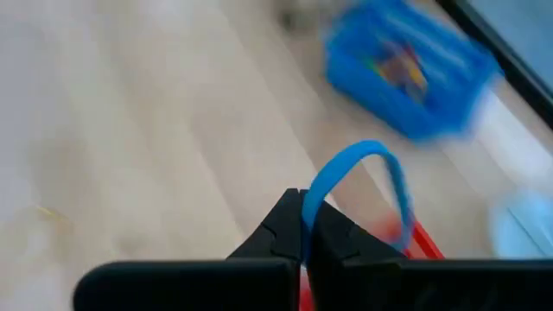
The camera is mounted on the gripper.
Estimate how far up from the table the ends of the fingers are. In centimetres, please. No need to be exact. The drop is 15 centimeters.
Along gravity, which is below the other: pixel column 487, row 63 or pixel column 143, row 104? It's pixel column 143, row 104.
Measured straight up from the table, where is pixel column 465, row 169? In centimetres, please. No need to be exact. It's 0 centimeters up.
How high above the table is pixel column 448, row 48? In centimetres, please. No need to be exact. Its height is 4 centimeters.
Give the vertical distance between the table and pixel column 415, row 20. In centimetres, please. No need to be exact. It's 5 centimeters up.
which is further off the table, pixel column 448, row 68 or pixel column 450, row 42 It's pixel column 450, row 42.
